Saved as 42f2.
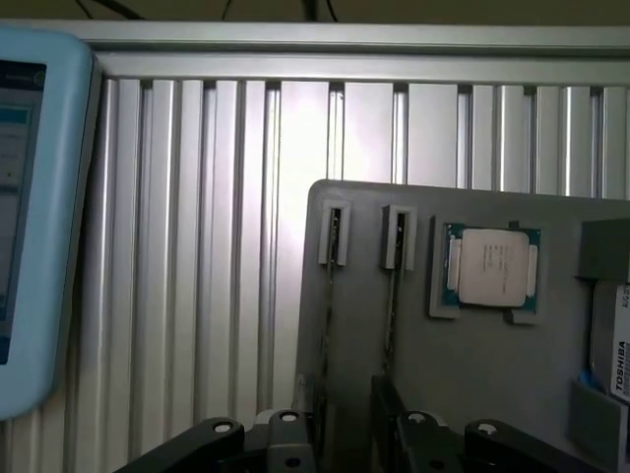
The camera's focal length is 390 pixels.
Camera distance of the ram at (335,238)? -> 20.9 centimeters
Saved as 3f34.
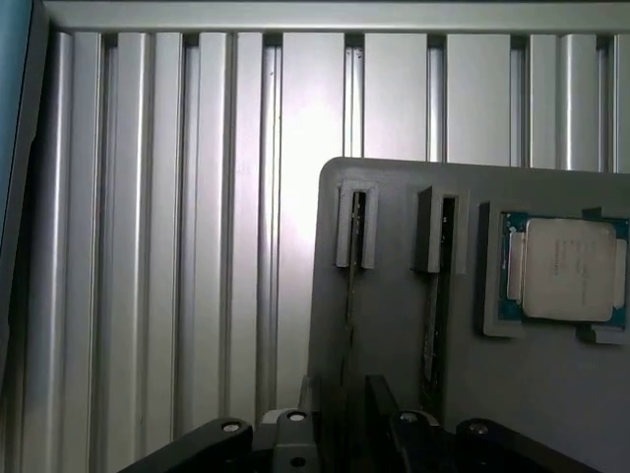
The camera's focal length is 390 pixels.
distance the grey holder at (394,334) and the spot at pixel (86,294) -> 14.8 centimeters
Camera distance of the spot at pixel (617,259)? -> 16.1 centimeters
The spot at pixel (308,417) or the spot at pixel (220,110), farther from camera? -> The spot at pixel (220,110)
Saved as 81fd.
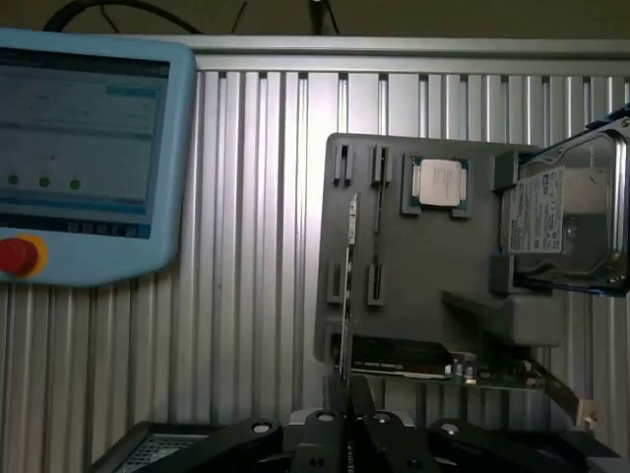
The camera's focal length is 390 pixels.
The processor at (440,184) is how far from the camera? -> 35.5 centimeters
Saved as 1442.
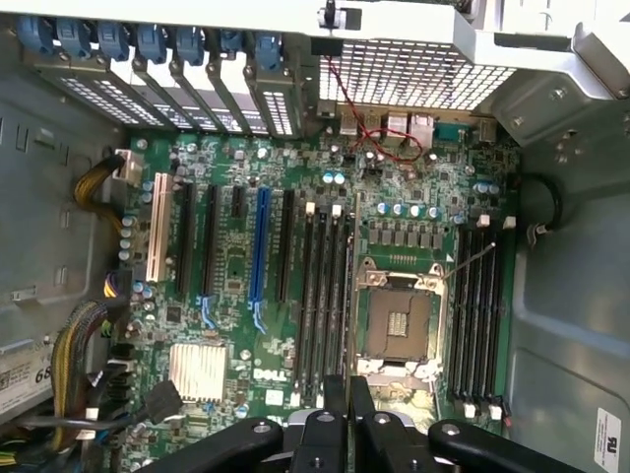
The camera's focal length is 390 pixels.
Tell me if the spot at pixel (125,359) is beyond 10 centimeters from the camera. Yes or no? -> Yes
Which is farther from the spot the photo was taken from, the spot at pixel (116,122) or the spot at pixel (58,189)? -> The spot at pixel (116,122)
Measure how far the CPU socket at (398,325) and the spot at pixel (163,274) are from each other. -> 19.4 centimeters
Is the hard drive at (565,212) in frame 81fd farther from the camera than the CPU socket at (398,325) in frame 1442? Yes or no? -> No
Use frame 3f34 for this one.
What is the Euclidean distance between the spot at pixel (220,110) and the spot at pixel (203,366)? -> 12.3 centimeters
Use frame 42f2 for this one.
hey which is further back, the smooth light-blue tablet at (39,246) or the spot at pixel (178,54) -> The spot at pixel (178,54)
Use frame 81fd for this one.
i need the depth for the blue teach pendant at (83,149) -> 35.0 centimeters
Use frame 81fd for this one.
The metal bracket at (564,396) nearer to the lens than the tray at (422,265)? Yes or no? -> Yes
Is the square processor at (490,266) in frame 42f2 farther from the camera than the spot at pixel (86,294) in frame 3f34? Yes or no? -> Yes
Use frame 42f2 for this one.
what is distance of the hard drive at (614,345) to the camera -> 20.0 centimeters
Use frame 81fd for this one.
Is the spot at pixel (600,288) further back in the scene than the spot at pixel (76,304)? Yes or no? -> No
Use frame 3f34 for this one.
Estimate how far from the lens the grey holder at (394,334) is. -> 17.5 centimeters
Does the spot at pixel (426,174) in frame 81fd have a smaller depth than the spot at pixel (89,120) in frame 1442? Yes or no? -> No
